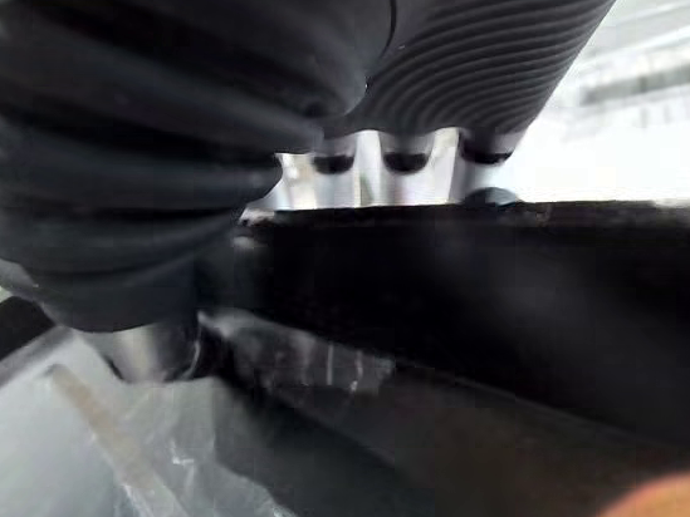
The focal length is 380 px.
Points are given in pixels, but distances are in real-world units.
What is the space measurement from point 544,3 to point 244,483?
111 millimetres

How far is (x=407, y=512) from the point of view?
2.74 inches

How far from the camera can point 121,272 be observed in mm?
64

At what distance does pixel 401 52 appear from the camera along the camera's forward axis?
0.071 m

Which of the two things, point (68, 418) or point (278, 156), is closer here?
point (278, 156)

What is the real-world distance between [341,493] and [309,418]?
0.021 metres

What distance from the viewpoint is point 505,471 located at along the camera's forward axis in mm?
71

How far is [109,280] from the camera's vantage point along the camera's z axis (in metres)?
0.064

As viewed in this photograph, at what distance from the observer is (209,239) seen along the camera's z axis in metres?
0.066

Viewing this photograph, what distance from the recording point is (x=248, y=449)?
92mm

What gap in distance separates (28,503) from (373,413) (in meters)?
0.096

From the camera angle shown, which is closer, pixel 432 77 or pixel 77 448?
pixel 432 77

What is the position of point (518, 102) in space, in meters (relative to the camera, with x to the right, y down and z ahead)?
(0.039, -0.035, 0.088)

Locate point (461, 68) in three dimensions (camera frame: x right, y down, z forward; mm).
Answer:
(23, -37, 76)

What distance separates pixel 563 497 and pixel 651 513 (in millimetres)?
13

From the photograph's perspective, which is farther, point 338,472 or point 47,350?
point 47,350

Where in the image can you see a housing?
(518,316)

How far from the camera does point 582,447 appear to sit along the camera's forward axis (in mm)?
72
